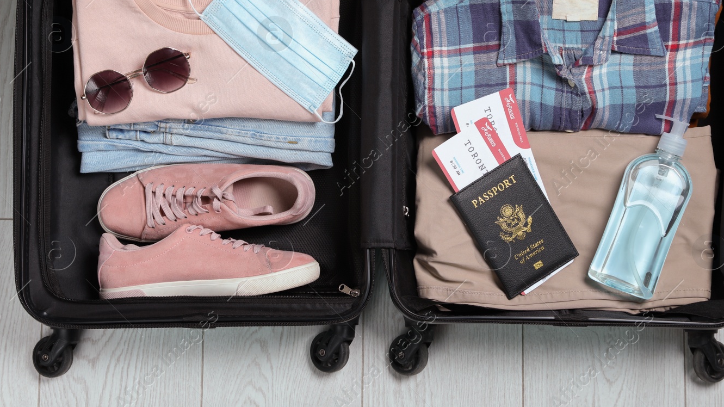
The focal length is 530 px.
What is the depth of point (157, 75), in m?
0.815
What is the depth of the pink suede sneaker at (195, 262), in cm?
86.6
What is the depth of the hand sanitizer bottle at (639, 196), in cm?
83.1
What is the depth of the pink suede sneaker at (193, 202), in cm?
90.7
